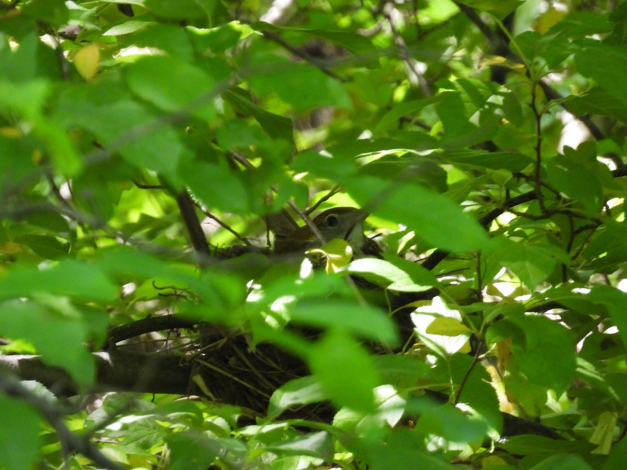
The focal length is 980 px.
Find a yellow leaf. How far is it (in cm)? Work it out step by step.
Location: (335, 254)
Edge pixels: (305, 251), (351, 255)
Apparent size = √((351 − 305)² + (255 − 251)²) = 46 px
Real size ≈ 2.8 cm
Depth = focal length × real size / apparent size = 980 × 2.8 / 46 = 59.7 cm
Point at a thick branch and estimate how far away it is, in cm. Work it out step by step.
Location: (192, 223)
Edge pixels: (181, 191), (205, 254)
Apparent size = √((205 − 181)² + (254 − 191)²) = 67 px
Real size ≈ 4.8 cm
Depth = focal length × real size / apparent size = 980 × 4.8 / 67 = 70.2 cm
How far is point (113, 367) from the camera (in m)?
0.657
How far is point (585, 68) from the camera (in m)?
0.554
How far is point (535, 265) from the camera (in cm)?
53.8
